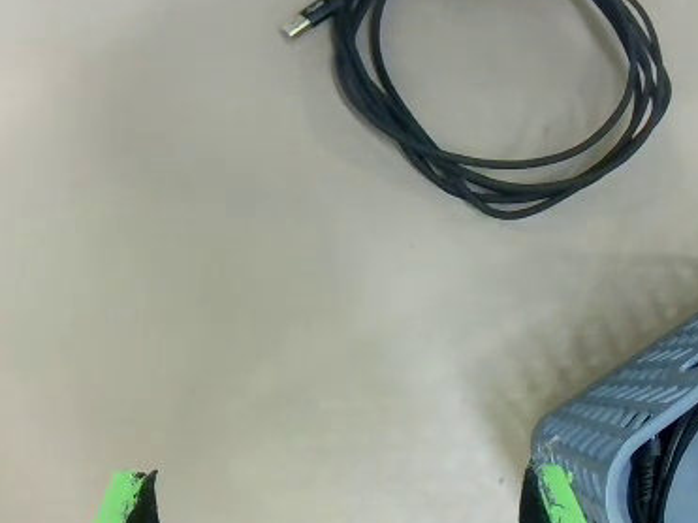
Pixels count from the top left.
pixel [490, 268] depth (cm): 34.6
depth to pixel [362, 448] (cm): 33.4
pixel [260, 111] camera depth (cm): 35.0
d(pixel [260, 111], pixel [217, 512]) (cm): 20.9
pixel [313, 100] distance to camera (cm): 35.1
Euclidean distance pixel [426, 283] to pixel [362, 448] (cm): 9.0
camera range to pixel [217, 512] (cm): 32.8
